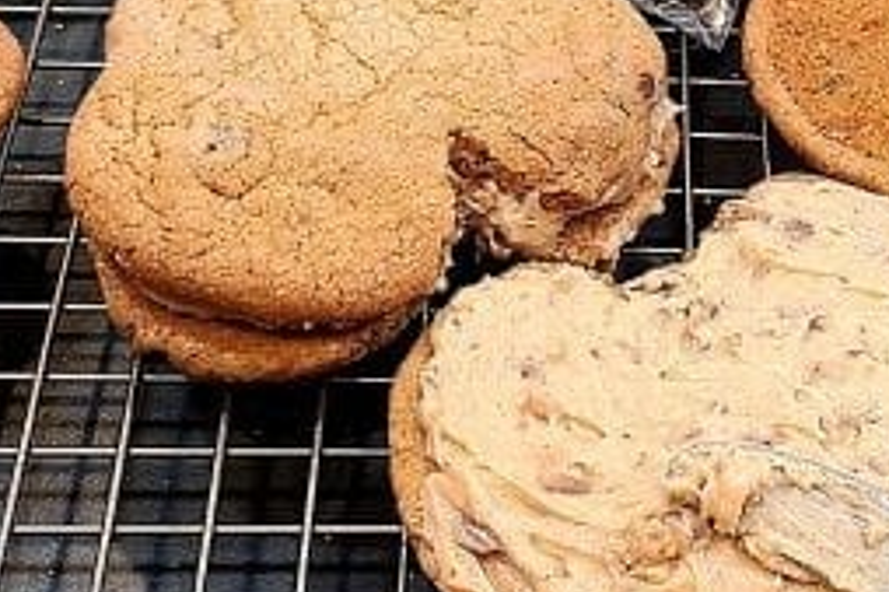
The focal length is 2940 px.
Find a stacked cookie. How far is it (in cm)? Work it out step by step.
Pixel: (355, 120)
Opposite edges: (75, 204), (656, 36)
Size in pixels = √((656 − 75)² + (204 − 36)²) = 605 px
Actual size ≈ 8.8 cm
Distance = focal length × actual size ÷ size in pixels = 2940 × 8.8 ÷ 605 = 42.8 cm
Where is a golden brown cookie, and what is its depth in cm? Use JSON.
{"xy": [666, 387], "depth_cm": 39.9}
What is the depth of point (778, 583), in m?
0.379
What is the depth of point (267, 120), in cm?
41.8
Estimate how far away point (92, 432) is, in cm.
42.8
